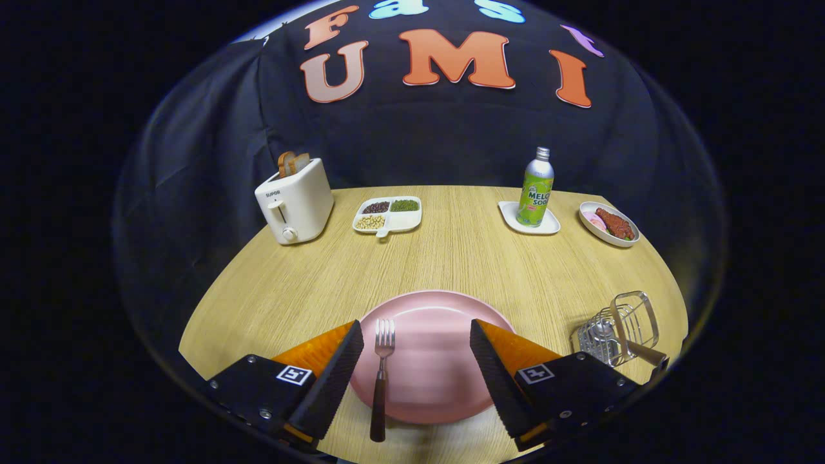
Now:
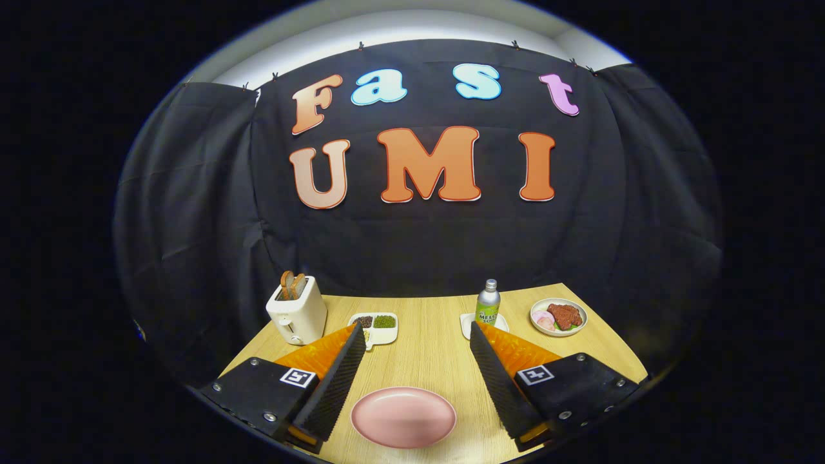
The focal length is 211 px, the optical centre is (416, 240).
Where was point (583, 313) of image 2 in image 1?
[633, 227]
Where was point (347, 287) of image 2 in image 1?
[359, 182]
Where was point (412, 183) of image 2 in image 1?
[439, 69]
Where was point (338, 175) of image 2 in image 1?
[354, 68]
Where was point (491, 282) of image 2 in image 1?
[543, 148]
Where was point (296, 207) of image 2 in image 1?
[305, 109]
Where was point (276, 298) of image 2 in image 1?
[269, 180]
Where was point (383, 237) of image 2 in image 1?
[404, 123]
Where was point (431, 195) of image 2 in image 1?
[460, 79]
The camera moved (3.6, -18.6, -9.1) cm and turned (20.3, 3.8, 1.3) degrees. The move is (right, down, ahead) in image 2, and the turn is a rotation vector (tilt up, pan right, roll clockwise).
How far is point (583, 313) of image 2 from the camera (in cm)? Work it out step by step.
Match in image 1: (633, 227)
Lens distortion: too large to triangulate
Depth by eye: about 46.3 cm
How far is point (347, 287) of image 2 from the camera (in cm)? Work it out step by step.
Match in image 1: (359, 182)
Lens distortion: too large to triangulate
Depth by eye: about 85.9 cm
